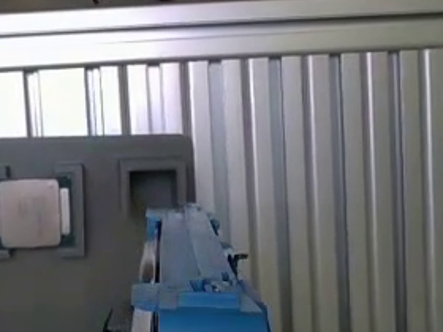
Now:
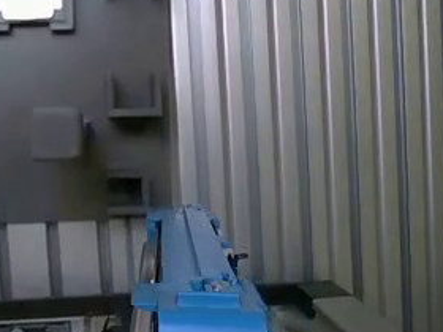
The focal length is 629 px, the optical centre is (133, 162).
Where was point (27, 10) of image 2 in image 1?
[31, 236]
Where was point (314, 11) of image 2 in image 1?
[362, 221]
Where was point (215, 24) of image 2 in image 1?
[249, 238]
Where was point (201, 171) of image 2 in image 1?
out of view
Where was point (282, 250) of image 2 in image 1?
out of view
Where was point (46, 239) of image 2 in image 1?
out of view
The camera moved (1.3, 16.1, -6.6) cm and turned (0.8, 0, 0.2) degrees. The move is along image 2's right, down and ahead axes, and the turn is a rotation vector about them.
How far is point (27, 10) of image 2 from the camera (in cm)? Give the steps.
Match in image 1: (31, 236)
Lens distortion: small
Corrected for the turn = (31, 236) rotated by (-0.8, 0, -0.2) degrees = (31, 245)
Disparity in y = 245 - 10 = 235 px
Pixels from centre = 245 - 162 = 83 px
Depth = (focal length * move down - pixels from centre * move ahead) / disparity = (629 * 16.1 - 83 * (-6.6)) / 235 = (10126.9 - (-547.8)) / 235 = 10674.7 / 235 = 45.4 cm
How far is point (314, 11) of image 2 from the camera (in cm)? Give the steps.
Match in image 1: (362, 221)
Lens distortion: small
Corrected for the turn = (362, 221) rotated by (-0.8, 0, -0.2) degrees = (363, 229)
Disparity in y = 229 - 11 = 218 px
Pixels from centre = 229 - 162 = 67 px
Depth = (focal length * move down - pixels from centre * move ahead) / disparity = (629 * 16.1 - 67 * (-6.6)) / 218 = (10126.9 - (-442.2)) / 218 = 10569.1 / 218 = 48.5 cm
